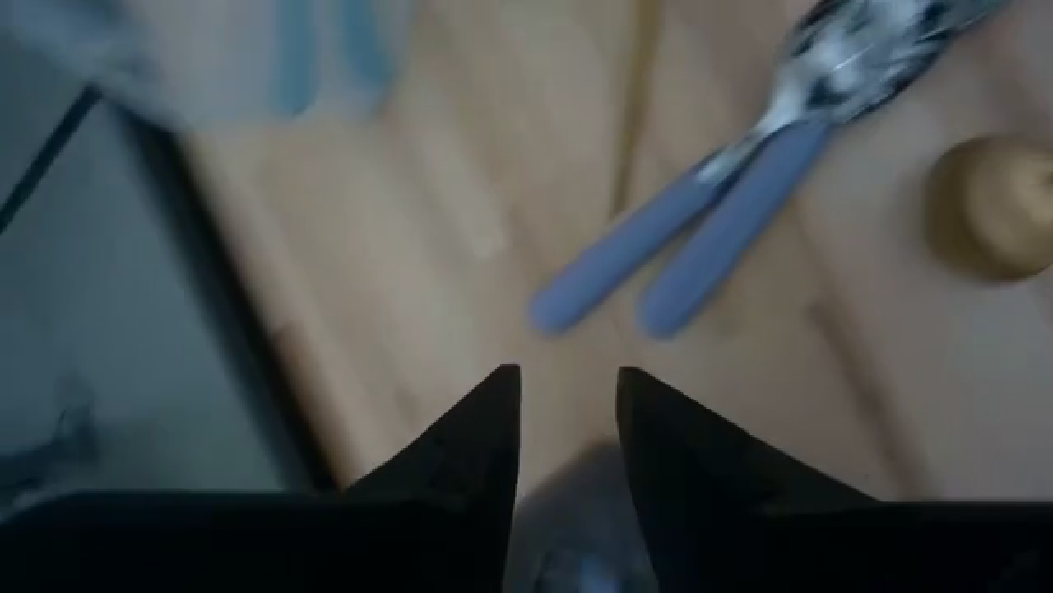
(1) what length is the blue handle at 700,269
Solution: about 8.5 centimeters
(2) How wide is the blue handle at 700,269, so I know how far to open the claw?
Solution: about 1.5 centimeters
